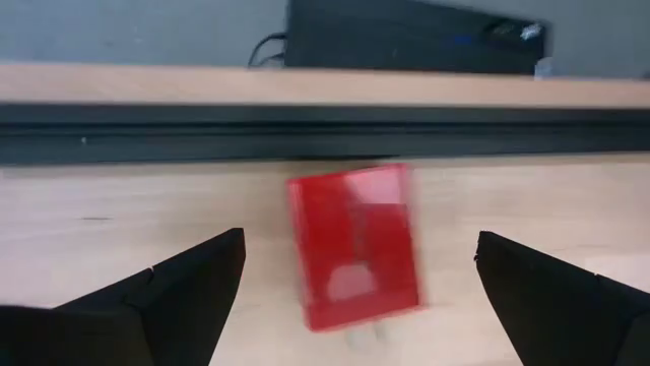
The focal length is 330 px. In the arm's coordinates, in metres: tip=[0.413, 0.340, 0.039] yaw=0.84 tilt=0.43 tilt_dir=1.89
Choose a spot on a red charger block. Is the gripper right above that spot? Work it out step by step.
Red charger block: pixel (348, 203)
Spot straight below the gripper: (349, 239)
Offset right in the image ≈ 0.000 m
Offset up in the image ≈ 0.013 m
Image right, in the arm's axes = (cos(yaw), sin(yaw)) = (cos(0.84), sin(0.84)) = (0.667, 0.745)
Image up, in the arm's axes = (-sin(yaw), cos(yaw)) = (-0.745, 0.667)
Move = offset right · image right + offset up · image up = 0.000 · (0.667, 0.745) + 0.013 · (-0.745, 0.667) = (-0.010, 0.009) m
New position = tip + move = (0.413, 0.340) + (-0.010, 0.009) = (0.403, 0.349) m
Length of the move = √((-0.010)² + 0.009²) = 0.013 m
Lined up (within 0.02 m)? 0.013 < 0.02, so yes
